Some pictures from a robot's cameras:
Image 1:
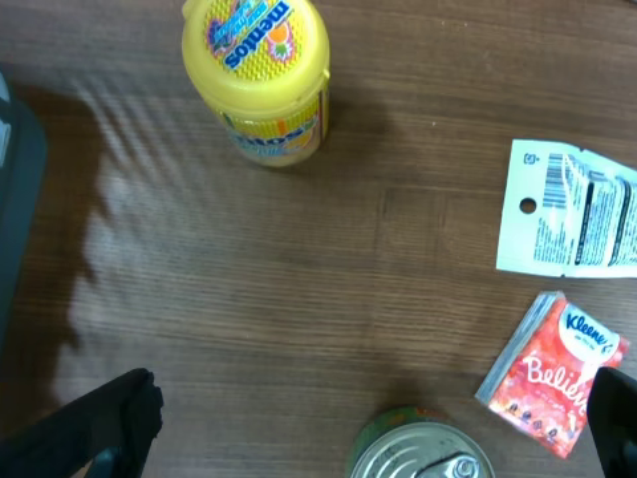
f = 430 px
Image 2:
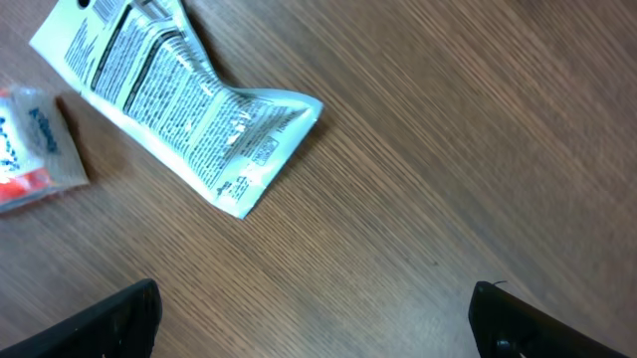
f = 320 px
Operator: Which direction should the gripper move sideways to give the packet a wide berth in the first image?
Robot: Left.
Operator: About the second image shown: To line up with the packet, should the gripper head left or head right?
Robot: Left.
